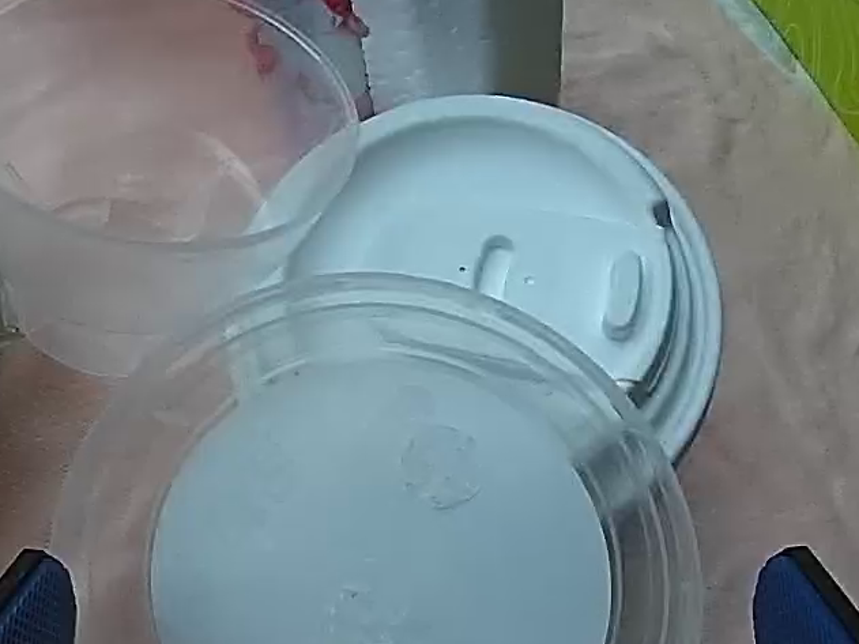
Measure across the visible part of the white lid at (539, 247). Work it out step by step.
Actual size ≈ 7.5 cm
Opposite edges: (355, 161), (720, 331)
Size in the image = √((720 - 355)² + (331 - 161)²) = 403 px
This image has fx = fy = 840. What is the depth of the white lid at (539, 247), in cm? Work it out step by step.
Depth = focal length × actual size / size in the image = 840 × 7.5 / 403 = 15.6 cm
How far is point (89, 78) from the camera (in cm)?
17.4
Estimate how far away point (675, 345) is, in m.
0.142
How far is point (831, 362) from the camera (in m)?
0.254
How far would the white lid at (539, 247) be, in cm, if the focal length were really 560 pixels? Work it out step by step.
Depth = focal length × actual size / size in the image = 560 × 7.5 / 403 = 10.4 cm
